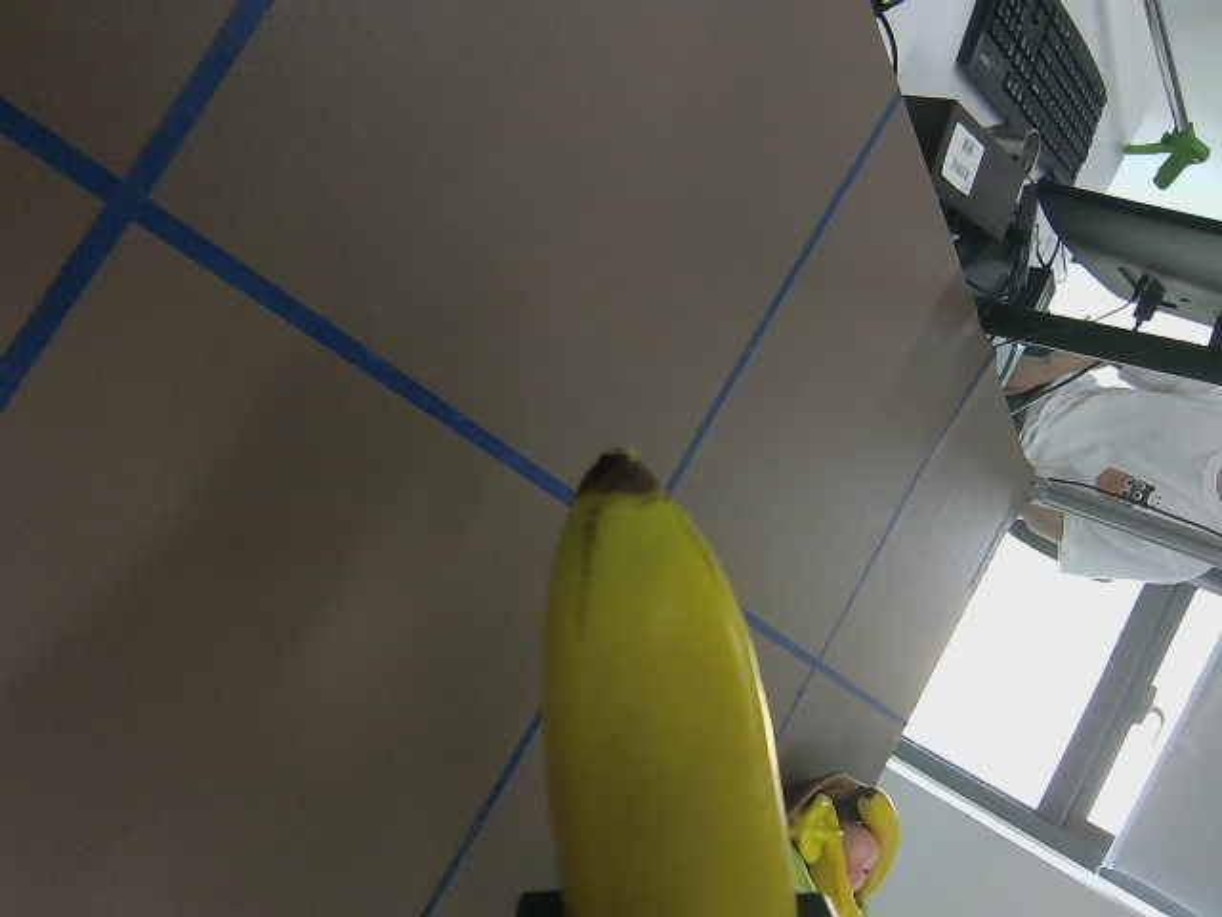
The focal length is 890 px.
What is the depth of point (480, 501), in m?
0.501
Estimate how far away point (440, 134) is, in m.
0.404
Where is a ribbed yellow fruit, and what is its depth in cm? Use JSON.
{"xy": [663, 788], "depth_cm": 15.1}
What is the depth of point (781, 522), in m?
0.769
